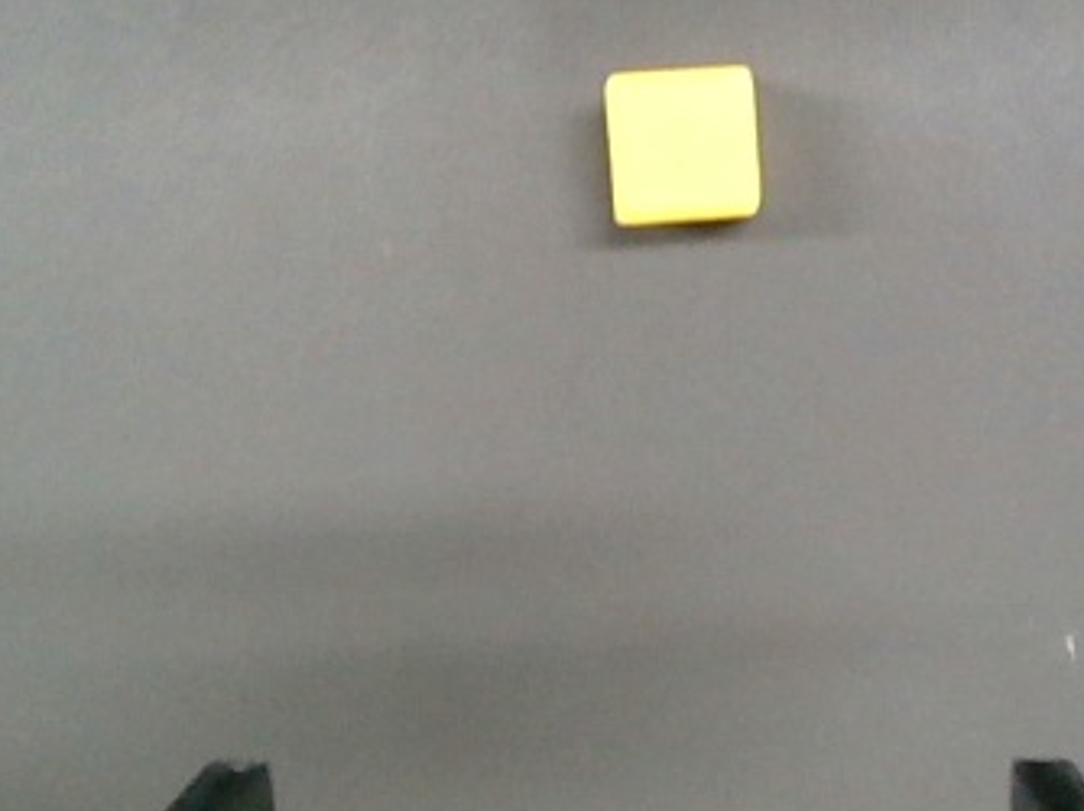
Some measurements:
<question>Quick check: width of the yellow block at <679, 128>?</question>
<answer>About 5.0 centimetres.</answer>
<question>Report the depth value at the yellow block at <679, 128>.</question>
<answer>Looks like 42.1 centimetres.</answer>
